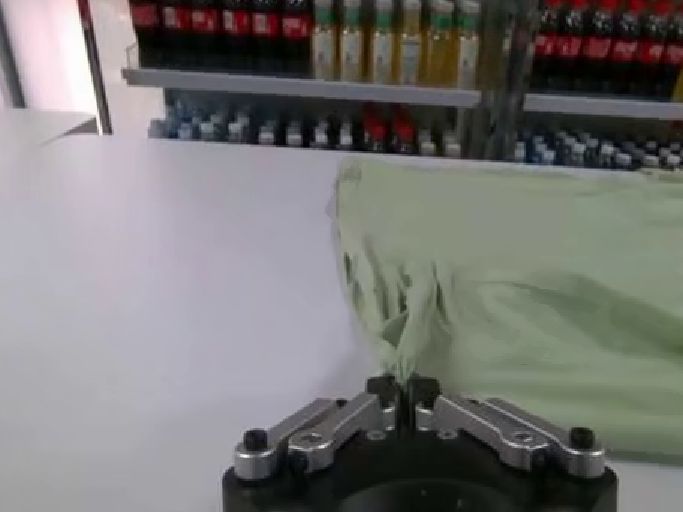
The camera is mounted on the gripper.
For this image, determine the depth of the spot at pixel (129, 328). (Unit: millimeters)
255 mm

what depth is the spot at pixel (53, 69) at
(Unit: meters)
1.784 m

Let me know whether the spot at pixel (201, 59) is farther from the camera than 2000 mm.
no

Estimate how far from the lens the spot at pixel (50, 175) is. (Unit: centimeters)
40.9 cm

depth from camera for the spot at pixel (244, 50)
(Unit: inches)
47.2 in

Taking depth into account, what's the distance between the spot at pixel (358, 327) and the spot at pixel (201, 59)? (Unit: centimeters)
111.1 cm

